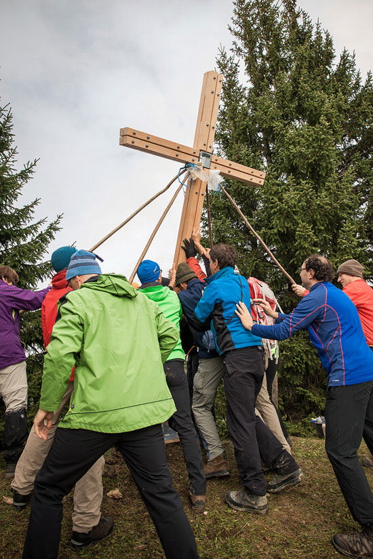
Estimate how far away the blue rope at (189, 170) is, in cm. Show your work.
Edge pixels: (187, 163), (187, 187)
Physical size: about 28.2 cm
Apparent size = 187 - 163 = 24 px
Focal length: about 390 px
Depth = focal length * physical size / apparent size = 390 * 28.2 / 24 = 458.2 cm
